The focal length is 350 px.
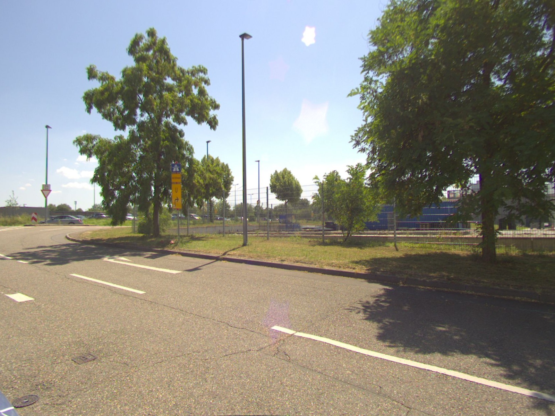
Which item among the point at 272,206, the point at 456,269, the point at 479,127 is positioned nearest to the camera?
the point at 479,127

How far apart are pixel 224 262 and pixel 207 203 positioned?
19.9 feet

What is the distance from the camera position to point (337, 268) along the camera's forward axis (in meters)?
8.44

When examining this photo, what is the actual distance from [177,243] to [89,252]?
11.3 feet

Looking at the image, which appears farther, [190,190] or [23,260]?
[190,190]

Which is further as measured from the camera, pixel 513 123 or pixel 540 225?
pixel 513 123

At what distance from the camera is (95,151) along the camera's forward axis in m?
15.4

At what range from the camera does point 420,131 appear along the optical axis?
20.8ft

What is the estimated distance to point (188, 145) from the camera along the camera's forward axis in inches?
721

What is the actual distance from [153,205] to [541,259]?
12.9 metres

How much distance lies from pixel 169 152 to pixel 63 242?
8.20 meters

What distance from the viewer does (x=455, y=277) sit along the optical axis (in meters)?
7.44

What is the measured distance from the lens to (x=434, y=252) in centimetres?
1047

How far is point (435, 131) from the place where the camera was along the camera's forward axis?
21.3 ft

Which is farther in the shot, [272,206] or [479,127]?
[272,206]

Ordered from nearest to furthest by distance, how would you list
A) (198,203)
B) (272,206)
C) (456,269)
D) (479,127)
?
(479,127) → (456,269) → (272,206) → (198,203)

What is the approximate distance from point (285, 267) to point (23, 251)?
437 inches

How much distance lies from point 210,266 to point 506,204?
695 centimetres

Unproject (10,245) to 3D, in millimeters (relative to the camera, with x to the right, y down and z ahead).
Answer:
(-12022, 1666, 14799)

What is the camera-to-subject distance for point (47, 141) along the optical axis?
2795 centimetres

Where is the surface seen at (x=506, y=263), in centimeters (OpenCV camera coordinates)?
(538, 127, 859)

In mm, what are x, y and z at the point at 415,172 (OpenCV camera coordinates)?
(2483, -621, 6458)

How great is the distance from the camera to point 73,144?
49.6ft
